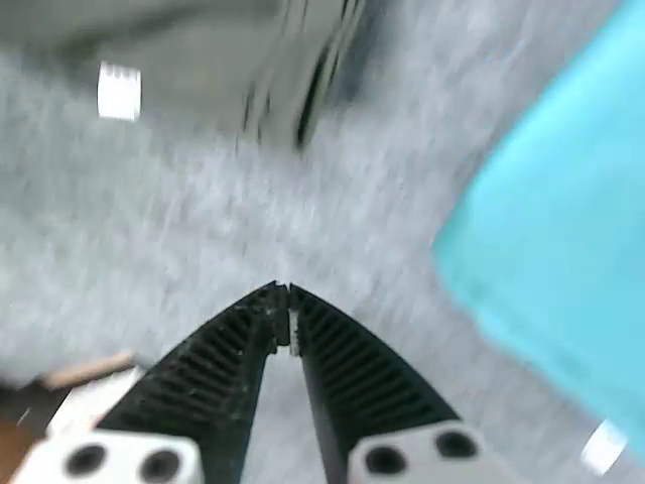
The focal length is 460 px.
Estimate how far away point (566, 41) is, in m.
0.175
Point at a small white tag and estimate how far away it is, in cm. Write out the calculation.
Pixel: (119, 83)
Edges: (119, 66), (119, 118)
Size in the image = 118 − 66 = 52 px
Physical size ≈ 2.1 cm
Distance = focal length × physical size / size in the image = 460 × 2.1 / 52 = 18.6 cm
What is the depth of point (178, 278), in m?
0.231
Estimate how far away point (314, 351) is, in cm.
10.7
